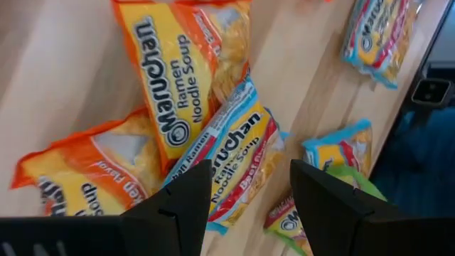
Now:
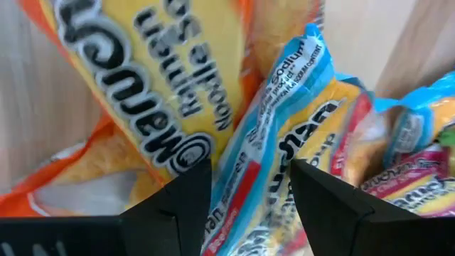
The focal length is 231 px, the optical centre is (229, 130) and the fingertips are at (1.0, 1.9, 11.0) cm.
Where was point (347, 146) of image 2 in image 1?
[263, 149]
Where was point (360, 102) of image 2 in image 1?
[270, 122]
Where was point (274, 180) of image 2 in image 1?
[221, 151]
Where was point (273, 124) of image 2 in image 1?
[229, 120]
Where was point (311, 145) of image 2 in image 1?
[246, 139]
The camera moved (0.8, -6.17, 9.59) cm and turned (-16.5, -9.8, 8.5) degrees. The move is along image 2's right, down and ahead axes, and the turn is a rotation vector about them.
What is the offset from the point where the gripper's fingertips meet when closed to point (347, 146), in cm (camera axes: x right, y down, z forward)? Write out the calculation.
Same point in image 1: (263, 149)
Lens distortion: small
Corrected for the turn = (263, 149) rotated by (16.5, 9.8, -8.5) degrees = (304, 72)
Parallax in y = 72 − 146 = -74 px
Pixels from centre = 72 − 130 = -58 px
Depth = (focal length × move down − pixels from centre × move ahead) ÷ parallax = (231 × (-6.17) − (-58) × 9.59) ÷ (-74) = (-1425.27 − (-556.22)) ÷ (-74) = -869.05 ÷ (-74) = 11.7 cm
Right of the camera = (x − centre x) × depth ÷ focal length = (347 − 229) × 11.7 ÷ 231 = 6.0 cm
Down from the camera = (y − centre y) × depth ÷ focal length = (146 − 130) × 11.7 ÷ 231 = 0.8 cm
Offset = (right, down, depth) − fingertips = (6.0, 0.8, 11.7) − (1.0, 1.9, 11.0) = (5.0, -1.1, 0.7) cm
Would the fingertips close on that exact spot? no
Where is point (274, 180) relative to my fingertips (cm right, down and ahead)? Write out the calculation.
Same point in image 1: (221, 151)
Lens distortion: small
Corrected for the turn = (221, 151) rotated by (16.5, 9.8, -8.5) degrees = (259, 82)
Parallax in y = 82 − 180 = -98 px
Pixels from centre = 82 − 130 = -48 px
Depth = (focal length × move down − pixels from centre × move ahead) ÷ parallax = (231 × (-6.17) − (-48) × 9.59) ÷ (-98) = (-1425.27 − (-460.32)) ÷ (-98) = -964.95 ÷ (-98) = 9.8 cm
Right of the camera = (x − centre x) × depth ÷ focal length = (274 − 229) × 9.8 ÷ 231 = 1.9 cm
Down from the camera = (y − centre y) × depth ÷ focal length = (180 − 130) × 9.8 ÷ 231 = 2.1 cm
Offset = (right, down, depth) − fingertips = (1.9, 2.1, 9.8) − (1.0, 1.9, 11.0) = (0.9, 0.2, -1.2) cm
Would the fingertips close on that exact spot? yes
